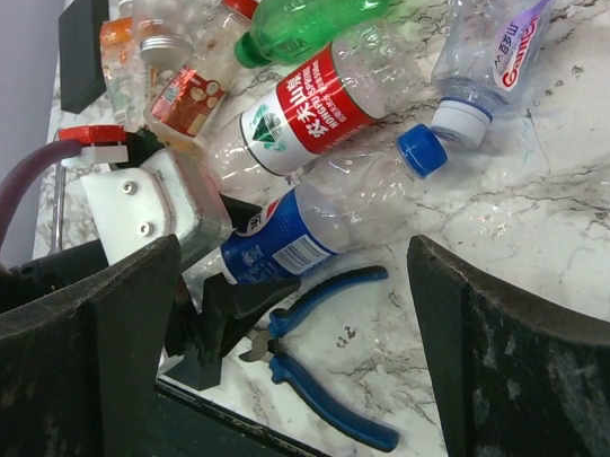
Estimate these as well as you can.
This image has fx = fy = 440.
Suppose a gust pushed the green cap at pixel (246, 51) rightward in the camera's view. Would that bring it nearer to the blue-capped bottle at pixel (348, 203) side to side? Yes
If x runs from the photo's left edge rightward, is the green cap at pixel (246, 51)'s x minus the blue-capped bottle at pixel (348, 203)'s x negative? Yes
